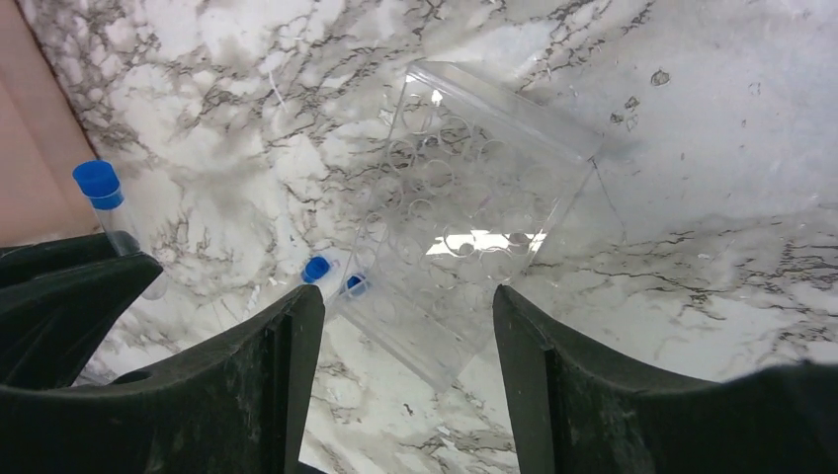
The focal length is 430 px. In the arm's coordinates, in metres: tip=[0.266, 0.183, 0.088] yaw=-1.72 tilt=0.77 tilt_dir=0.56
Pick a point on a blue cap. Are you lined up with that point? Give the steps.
Blue cap: at (94, 175)
Going straight down, the gripper lands at: (491, 237)
Gap right in the image ≈ -0.110 m
Gap up in the image ≈ 0.038 m
Image right, in the arm's axes = (cos(yaw), sin(yaw)) = (cos(-1.72), sin(-1.72)) = (-0.149, -0.989)
Image up, in the arm's axes = (-sin(yaw), cos(yaw)) = (0.989, -0.149)
Move = gap right × image right + gap up × image up = -0.110 × (-0.149, -0.989) + 0.038 × (0.989, -0.149) = (0.054, 0.103) m
New position = tip + move = (0.266, 0.183) + (0.054, 0.103) = (0.320, 0.286) m
Length of the move = √(0.054² + 0.103²) = 0.116 m
Lined up (within 0.02 m)? 0.116 ≥ 0.02, so no
